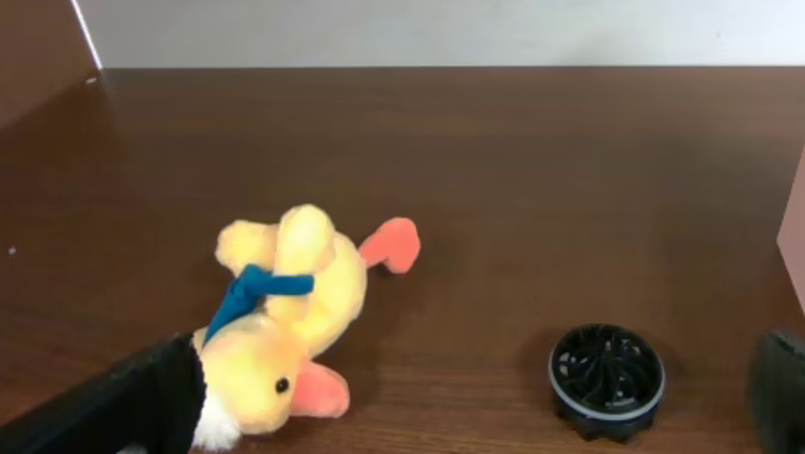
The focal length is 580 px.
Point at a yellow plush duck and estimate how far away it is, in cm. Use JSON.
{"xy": [295, 263], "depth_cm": 27.6}
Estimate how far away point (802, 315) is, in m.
0.314
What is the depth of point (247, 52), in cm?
65.9
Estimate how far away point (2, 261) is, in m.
0.393
